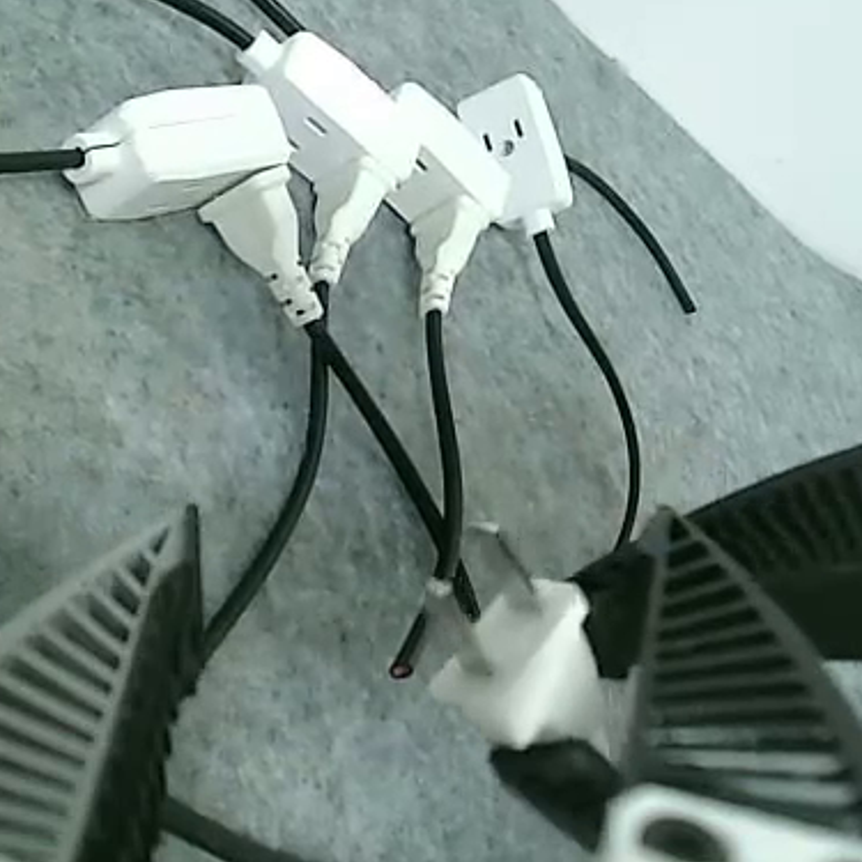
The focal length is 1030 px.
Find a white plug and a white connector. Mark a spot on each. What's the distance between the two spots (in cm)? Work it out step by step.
White plug: pixel (173, 148), depth ≈ 22.9 cm
White connector: pixel (256, 219), depth ≈ 25.6 cm
Difference across the image ≈ 2.1 cm
Depth difference = 25.6 - 22.9 = 2.7 cm
Distance = √(difference across the image² + depth difference²) = √(2.1² + 2.7²) = 3.4 cm
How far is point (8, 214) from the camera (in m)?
0.22
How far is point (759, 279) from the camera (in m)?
0.58
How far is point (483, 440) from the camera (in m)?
0.32
